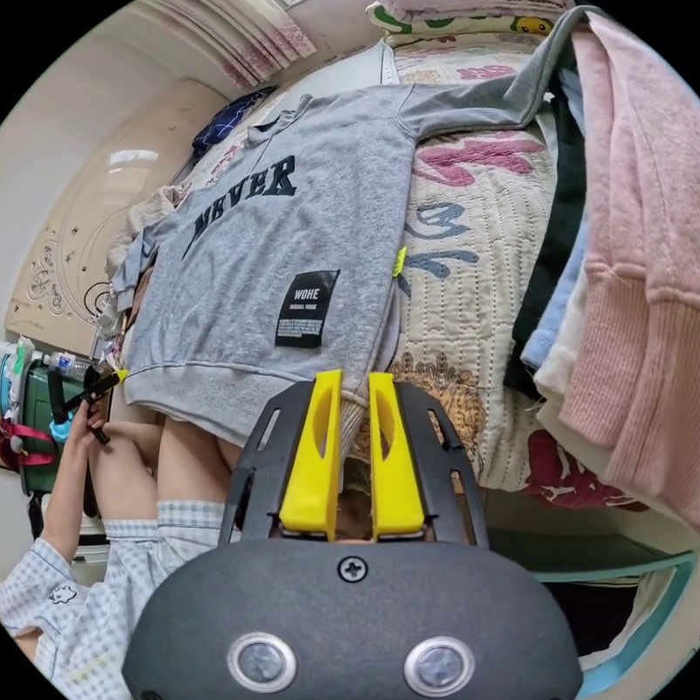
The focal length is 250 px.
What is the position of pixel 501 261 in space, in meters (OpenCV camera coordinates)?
(0.136, -0.084, 0.193)

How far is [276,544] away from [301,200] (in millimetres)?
377

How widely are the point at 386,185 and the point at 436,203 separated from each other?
6.1cm

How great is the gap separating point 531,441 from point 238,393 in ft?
0.966

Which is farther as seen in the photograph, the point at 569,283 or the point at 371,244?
the point at 371,244

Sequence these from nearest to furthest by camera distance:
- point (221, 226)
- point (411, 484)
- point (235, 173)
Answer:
1. point (411, 484)
2. point (221, 226)
3. point (235, 173)

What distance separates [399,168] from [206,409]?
384 millimetres

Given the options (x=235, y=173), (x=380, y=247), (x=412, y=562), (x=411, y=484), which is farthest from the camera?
(x=235, y=173)

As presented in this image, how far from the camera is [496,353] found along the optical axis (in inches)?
7.02

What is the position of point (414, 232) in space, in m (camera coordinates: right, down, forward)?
(0.070, -0.132, 0.255)

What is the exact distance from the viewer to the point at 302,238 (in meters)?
0.291

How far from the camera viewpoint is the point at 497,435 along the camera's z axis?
0.169 m

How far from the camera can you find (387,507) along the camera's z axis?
0.191ft

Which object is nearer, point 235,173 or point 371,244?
point 371,244

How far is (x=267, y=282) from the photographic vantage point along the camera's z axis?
29.6cm

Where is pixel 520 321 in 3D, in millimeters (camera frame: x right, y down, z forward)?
(128, -25, 161)

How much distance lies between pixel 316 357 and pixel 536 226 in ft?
0.823

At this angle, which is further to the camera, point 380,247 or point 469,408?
point 380,247

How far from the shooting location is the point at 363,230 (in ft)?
0.825

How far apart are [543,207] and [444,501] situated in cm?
28.3

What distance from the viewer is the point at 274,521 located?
0.179ft

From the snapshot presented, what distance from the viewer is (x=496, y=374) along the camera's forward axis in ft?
0.577

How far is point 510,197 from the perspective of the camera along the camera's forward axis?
0.672 feet
